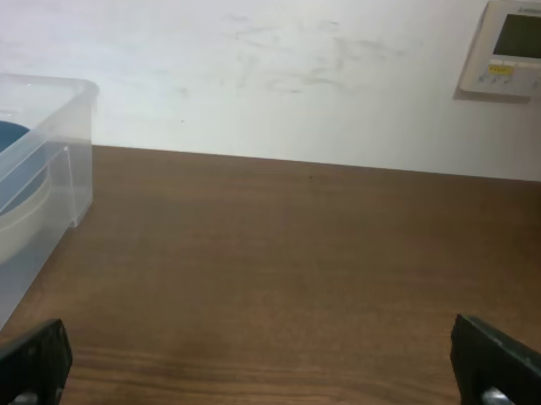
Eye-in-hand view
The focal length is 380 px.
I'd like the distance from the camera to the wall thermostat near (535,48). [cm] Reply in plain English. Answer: It's 56.2 centimeters away.
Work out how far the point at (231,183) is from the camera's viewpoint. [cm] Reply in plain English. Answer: 53.8 centimeters from the camera.
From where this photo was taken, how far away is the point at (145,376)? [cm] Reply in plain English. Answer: Close to 26.4 centimeters.
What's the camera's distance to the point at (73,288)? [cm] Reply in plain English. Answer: Around 32.6 centimeters.
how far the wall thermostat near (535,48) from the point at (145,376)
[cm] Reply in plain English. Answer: I get 65.7 centimeters.
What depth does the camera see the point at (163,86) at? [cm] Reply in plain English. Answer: 56.8 centimeters.
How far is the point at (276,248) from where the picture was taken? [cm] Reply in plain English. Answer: About 41.8 centimeters from the camera.
